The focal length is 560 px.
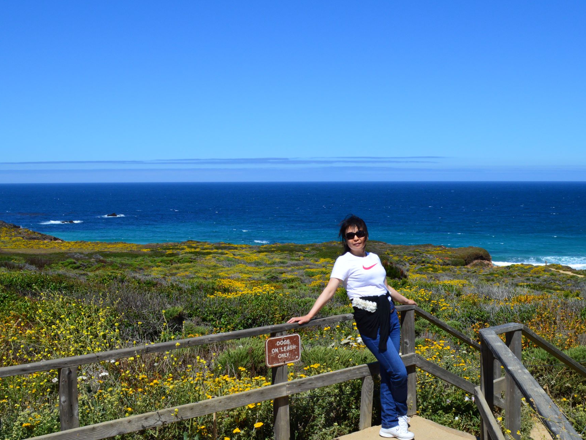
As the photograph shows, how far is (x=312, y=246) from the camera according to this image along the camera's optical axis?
49781 millimetres

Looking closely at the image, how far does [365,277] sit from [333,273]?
0.28 metres

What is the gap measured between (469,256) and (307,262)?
1499cm

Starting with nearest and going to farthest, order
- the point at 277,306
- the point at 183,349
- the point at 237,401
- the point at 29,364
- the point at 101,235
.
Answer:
the point at 29,364 < the point at 237,401 < the point at 183,349 < the point at 277,306 < the point at 101,235

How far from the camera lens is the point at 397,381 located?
4.90 meters

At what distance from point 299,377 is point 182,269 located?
27065 mm

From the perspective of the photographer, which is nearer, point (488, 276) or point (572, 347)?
point (572, 347)

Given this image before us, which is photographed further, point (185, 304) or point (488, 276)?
point (488, 276)

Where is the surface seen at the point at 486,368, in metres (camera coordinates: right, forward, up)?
(1.51, 4.38, -1.16)

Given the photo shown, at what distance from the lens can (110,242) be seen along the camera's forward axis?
60.1m

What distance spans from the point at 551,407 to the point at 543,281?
29598 millimetres

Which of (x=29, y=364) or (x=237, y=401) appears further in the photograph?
(x=237, y=401)

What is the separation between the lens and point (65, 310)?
776cm

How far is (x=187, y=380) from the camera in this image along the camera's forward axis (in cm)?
481

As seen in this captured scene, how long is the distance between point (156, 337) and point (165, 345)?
4951 millimetres

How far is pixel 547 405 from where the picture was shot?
9.13ft

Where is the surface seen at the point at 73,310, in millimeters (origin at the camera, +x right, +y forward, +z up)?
(-2996, 7766, -1244)

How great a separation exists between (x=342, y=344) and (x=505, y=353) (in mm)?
4184

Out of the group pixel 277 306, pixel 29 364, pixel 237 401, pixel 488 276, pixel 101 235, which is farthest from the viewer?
pixel 101 235

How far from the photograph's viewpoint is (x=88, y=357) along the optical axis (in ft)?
12.8

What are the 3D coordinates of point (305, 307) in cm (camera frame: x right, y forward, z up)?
(25, 1103, -170)

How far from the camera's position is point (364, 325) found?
477cm

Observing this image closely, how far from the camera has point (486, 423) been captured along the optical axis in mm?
4013
